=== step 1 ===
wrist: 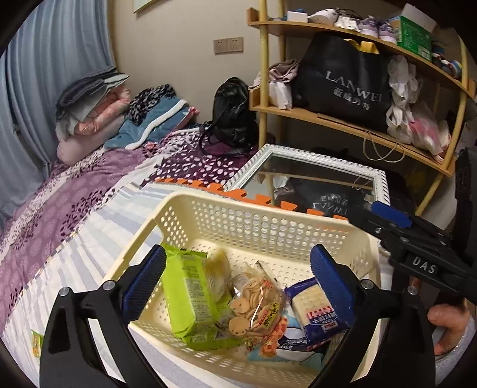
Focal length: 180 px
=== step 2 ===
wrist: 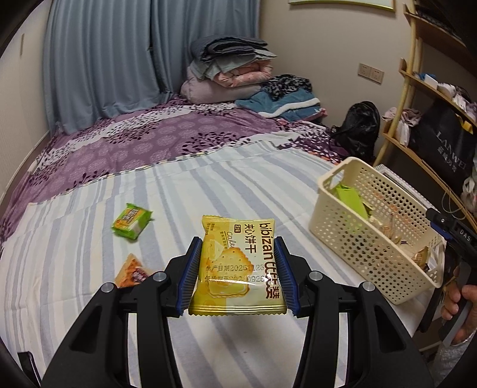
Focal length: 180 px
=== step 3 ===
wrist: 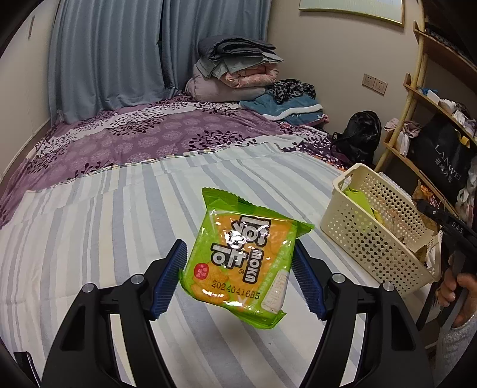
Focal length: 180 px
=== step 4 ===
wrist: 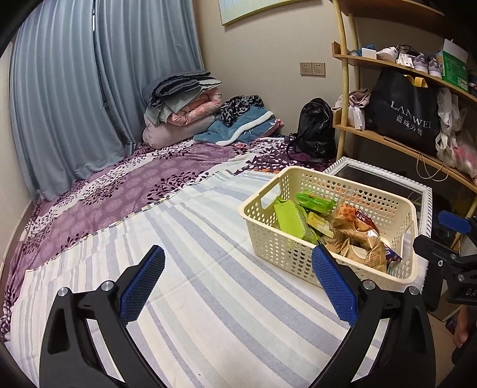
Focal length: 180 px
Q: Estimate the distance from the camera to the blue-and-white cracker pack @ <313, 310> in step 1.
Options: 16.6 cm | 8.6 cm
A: 16.6 cm
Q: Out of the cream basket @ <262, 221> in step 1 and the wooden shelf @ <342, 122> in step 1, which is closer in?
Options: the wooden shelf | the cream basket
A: the cream basket
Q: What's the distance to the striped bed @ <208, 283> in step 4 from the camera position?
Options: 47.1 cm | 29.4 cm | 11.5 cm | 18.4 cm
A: 29.4 cm
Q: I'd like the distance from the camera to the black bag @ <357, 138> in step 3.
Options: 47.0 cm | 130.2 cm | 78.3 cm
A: 78.3 cm
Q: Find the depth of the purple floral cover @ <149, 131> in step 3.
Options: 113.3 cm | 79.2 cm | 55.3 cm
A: 79.2 cm
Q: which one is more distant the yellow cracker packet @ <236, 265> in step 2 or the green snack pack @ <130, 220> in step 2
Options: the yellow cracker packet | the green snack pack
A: the green snack pack
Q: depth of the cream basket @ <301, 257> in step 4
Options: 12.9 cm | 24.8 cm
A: 24.8 cm
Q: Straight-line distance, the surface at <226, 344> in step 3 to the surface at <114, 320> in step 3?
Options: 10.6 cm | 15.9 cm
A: 15.9 cm
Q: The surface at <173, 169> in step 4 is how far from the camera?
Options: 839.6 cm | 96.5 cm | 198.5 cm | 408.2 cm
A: 96.5 cm
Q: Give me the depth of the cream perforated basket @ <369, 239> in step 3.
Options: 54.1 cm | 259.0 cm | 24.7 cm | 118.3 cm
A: 24.7 cm
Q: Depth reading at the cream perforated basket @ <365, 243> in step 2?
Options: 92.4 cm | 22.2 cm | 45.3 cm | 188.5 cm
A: 22.2 cm
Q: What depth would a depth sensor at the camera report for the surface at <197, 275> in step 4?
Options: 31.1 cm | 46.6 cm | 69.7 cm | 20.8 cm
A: 31.1 cm
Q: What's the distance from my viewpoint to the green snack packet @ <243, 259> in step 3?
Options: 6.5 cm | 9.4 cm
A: 9.4 cm
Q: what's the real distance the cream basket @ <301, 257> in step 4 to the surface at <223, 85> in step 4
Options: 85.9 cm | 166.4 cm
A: 166.4 cm
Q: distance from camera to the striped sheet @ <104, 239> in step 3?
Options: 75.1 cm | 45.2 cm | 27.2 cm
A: 27.2 cm
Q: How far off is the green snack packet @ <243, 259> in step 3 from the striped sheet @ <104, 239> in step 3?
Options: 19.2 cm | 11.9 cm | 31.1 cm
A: 31.1 cm
